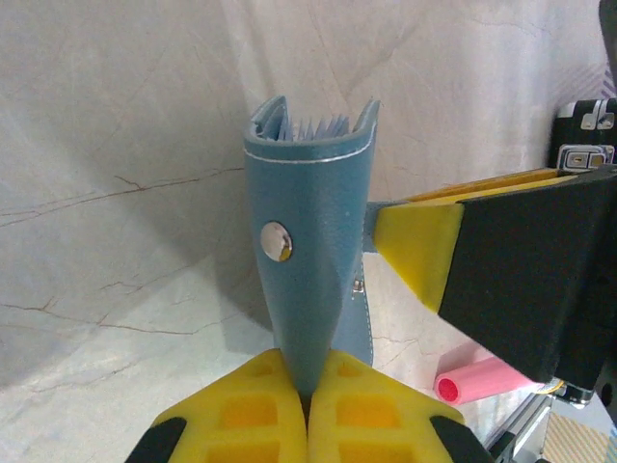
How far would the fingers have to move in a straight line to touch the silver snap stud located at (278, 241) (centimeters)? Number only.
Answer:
4.3
